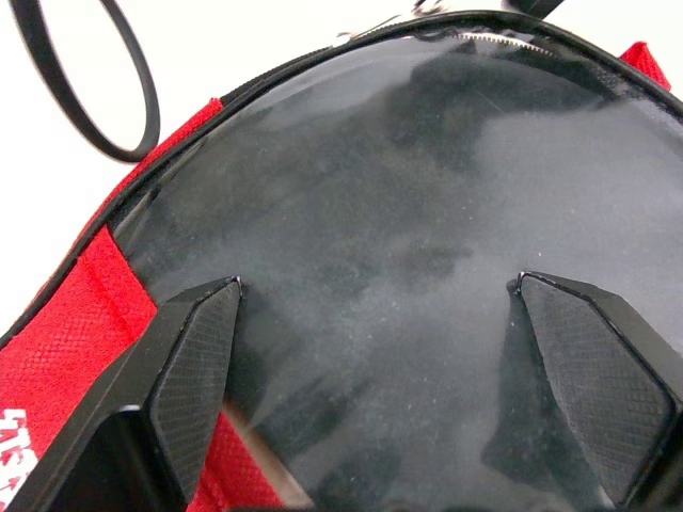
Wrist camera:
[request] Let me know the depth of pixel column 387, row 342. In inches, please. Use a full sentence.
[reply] The camera is separated from pixel column 387, row 342 by 3.9 in.
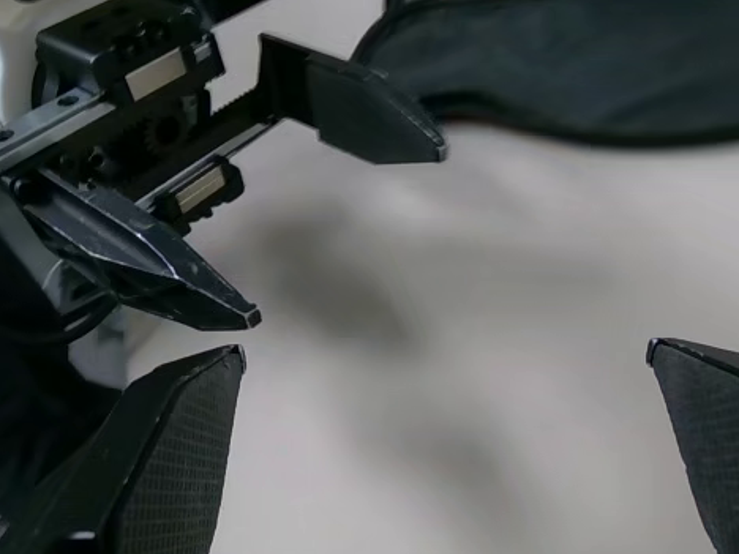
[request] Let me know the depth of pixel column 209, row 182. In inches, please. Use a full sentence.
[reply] The camera is separated from pixel column 209, row 182 by 8.0 in.
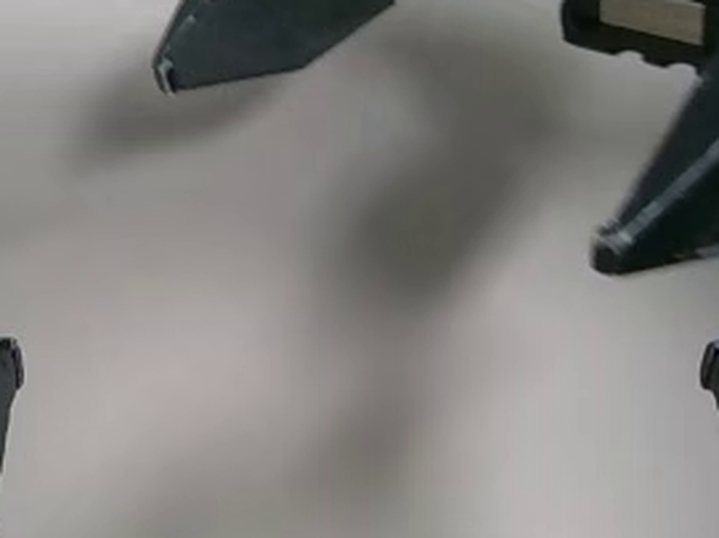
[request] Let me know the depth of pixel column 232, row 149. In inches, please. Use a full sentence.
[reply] The camera is separated from pixel column 232, row 149 by 8.4 in.
